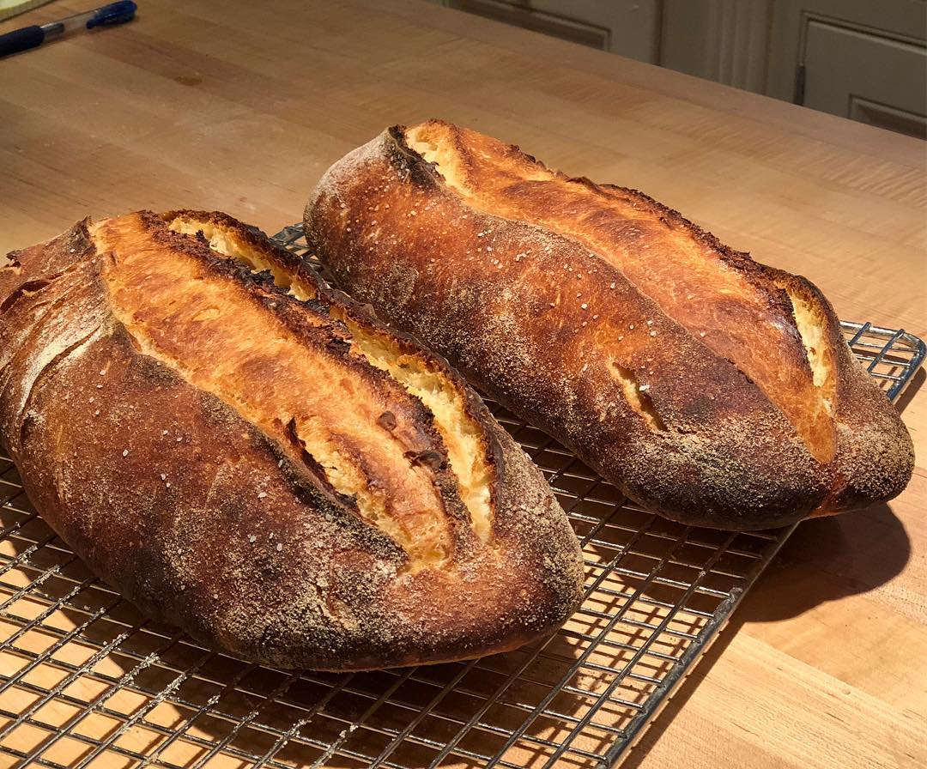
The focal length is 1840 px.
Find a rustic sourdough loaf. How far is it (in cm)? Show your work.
Pixel: (611, 329)
Opposite edges: (328, 172), (903, 487)
Size in the image = sqrt((903 - 328)**2 + (487 - 172)**2) = 656 px
Physical size ~ 26.0 cm
Depth = focal length * physical size / size in the image = 1840 * 26.0 / 656 = 72.9 cm
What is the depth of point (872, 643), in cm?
65.3
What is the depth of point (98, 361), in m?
0.68
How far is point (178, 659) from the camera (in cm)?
63.8
